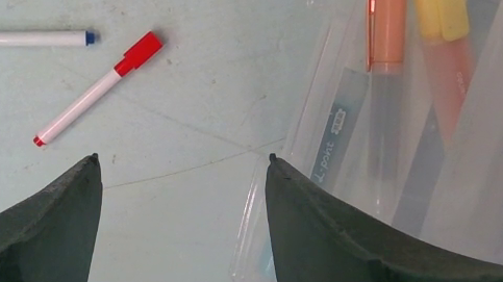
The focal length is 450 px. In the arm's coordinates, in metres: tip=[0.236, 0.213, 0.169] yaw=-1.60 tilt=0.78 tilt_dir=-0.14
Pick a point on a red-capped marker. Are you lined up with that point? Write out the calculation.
Red-capped marker: at (143, 51)
Spot straight below the gripper: (160, 113)
Gap right in the picture ≈ -0.012 m
Gap up in the picture ≈ 0.042 m
Picture right, in the arm's axes = (cos(yaw), sin(yaw)) = (cos(-1.60), sin(-1.60)) = (-0.029, -1.000)
Picture up, in the arm's axes = (-sin(yaw), cos(yaw)) = (1.000, -0.029)
Move = gap right * picture right + gap up * picture up = -0.012 * (-0.029, -1.000) + 0.042 * (1.000, -0.029) = (0.042, 0.011) m
Goal = tip + move = (0.236, 0.213) + (0.042, 0.011) = (0.278, 0.224) m
Distance to move = sqrt(0.042^2 + 0.011^2) = 0.043 m
Lined up (within 0.02 m)? 0.043 >= 0.02, so no
